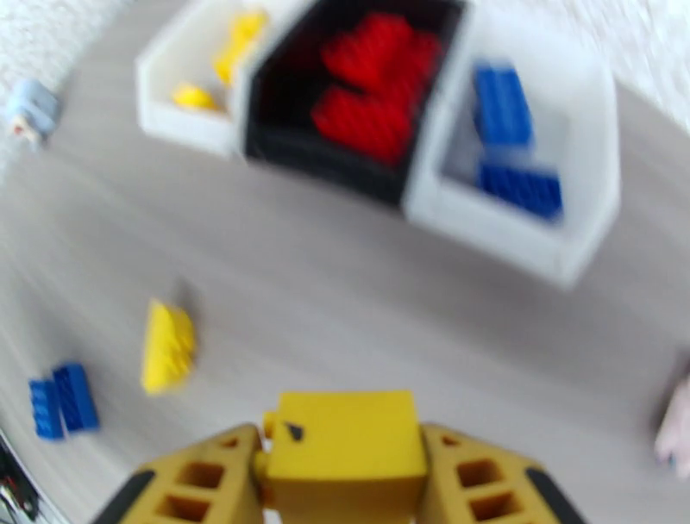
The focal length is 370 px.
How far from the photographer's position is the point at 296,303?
0.243 meters

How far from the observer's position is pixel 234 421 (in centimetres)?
22.8

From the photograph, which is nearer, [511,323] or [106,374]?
[511,323]

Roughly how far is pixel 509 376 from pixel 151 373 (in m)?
0.242

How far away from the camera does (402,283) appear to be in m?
0.237

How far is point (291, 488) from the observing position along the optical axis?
0.071 meters

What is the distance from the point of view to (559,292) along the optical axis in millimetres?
220

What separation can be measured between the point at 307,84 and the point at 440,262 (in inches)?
6.75

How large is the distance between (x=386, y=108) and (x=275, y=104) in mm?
80

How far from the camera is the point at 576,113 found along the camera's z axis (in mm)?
233

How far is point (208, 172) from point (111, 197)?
11.3 centimetres

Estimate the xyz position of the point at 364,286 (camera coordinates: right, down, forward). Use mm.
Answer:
(15, 14, 240)

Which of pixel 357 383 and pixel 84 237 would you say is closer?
pixel 357 383

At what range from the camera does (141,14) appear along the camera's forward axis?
15.34 inches

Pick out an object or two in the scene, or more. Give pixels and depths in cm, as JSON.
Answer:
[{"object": "yellow brick", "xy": [345, 449], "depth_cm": 7.8}, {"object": "white bin", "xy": [510, 233], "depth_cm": 19.6}]

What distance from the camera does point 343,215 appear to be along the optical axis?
25.5 centimetres

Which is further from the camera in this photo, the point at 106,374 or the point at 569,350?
the point at 106,374

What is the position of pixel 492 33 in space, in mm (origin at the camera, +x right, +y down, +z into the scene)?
(119, -183, 217)
